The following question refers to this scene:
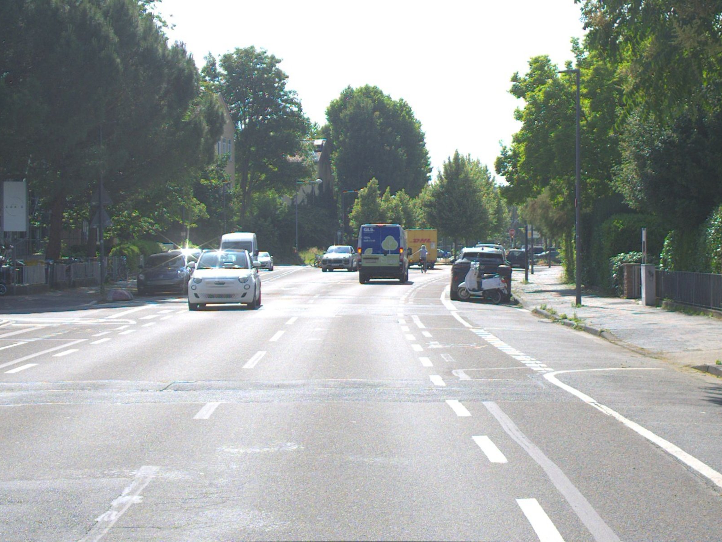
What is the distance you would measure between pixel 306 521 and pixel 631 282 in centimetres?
3835

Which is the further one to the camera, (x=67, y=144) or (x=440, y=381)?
(x=67, y=144)

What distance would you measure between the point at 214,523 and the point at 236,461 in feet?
7.93

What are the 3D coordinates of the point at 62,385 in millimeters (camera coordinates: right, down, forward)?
(-3200, 1224, 16554)

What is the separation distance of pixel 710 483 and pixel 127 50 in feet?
134

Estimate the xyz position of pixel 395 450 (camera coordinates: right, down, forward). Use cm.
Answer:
(26, 132, 1142)

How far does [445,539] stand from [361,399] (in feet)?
24.2

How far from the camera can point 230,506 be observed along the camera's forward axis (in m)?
8.78

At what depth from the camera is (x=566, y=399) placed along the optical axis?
1545cm

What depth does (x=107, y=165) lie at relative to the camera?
1951 inches

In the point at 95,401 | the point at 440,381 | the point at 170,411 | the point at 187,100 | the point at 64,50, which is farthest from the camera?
the point at 187,100

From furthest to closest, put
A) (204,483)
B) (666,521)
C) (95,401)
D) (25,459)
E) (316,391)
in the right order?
1. (316,391)
2. (95,401)
3. (25,459)
4. (204,483)
5. (666,521)

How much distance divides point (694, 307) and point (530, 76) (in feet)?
72.3

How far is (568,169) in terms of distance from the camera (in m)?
52.5

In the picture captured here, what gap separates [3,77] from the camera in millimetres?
46269

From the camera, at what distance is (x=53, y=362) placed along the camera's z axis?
65.9ft

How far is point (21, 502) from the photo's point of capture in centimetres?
889

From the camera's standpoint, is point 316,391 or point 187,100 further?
point 187,100

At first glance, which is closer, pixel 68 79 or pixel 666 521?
pixel 666 521

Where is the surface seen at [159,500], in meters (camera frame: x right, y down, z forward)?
(-1.19, 1.34, 9.12)

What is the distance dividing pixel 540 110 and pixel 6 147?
18260 mm

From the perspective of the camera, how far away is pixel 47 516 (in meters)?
8.46

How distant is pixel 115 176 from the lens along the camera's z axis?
51.1m
